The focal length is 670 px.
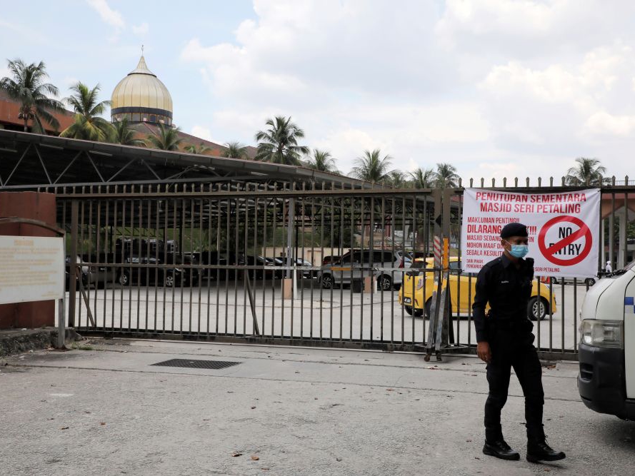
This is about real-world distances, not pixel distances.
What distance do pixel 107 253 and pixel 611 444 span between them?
8078mm

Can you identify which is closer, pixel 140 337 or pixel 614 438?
pixel 614 438

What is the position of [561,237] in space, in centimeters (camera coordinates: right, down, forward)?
(305, -1, 849)

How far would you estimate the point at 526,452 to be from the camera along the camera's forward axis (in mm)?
4966

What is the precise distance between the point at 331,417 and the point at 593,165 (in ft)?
249

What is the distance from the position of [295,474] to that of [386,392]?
2.63 m

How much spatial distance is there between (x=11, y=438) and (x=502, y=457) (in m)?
3.71

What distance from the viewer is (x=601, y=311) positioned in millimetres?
5053

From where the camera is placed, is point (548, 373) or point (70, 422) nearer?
point (70, 422)

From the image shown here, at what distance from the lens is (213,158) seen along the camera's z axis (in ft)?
65.3

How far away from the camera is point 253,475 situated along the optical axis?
442cm

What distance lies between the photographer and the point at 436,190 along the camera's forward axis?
899 cm

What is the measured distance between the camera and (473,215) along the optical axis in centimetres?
890

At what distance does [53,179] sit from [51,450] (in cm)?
2428

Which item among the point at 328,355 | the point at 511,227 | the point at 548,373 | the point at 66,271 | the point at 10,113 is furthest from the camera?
the point at 10,113

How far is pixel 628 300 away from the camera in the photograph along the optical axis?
498 centimetres

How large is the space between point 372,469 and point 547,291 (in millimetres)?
11433

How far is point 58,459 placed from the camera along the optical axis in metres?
4.70

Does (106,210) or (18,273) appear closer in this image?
(18,273)

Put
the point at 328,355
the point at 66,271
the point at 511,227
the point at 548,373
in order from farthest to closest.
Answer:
the point at 66,271, the point at 328,355, the point at 548,373, the point at 511,227

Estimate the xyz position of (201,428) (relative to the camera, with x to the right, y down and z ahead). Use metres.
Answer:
(-0.95, 1.56, 5.51)

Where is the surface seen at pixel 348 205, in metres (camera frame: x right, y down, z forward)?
(0.51, -0.54, 11.01)

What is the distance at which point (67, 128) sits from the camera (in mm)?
47701
